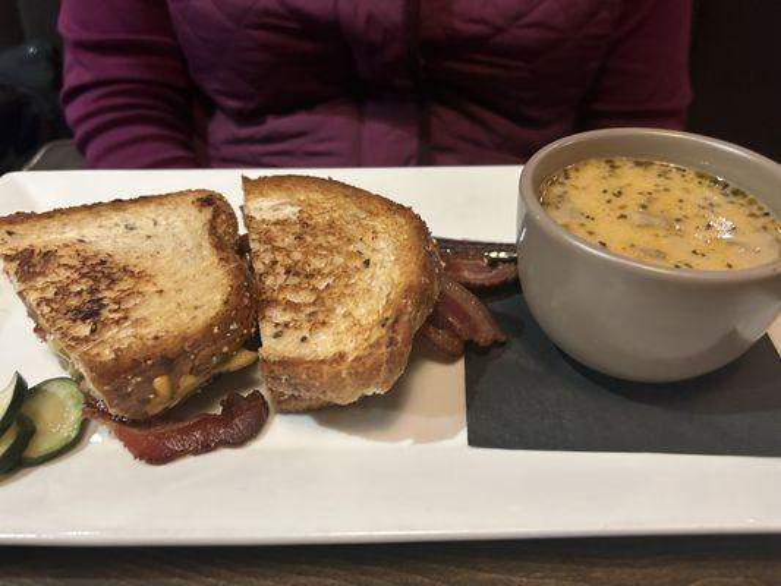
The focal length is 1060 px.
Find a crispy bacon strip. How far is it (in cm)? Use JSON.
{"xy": [191, 431], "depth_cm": 41.2}
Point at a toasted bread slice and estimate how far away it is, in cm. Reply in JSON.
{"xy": [334, 287], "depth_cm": 44.6}
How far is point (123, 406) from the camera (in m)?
0.411
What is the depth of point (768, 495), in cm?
39.1
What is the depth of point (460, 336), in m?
0.449
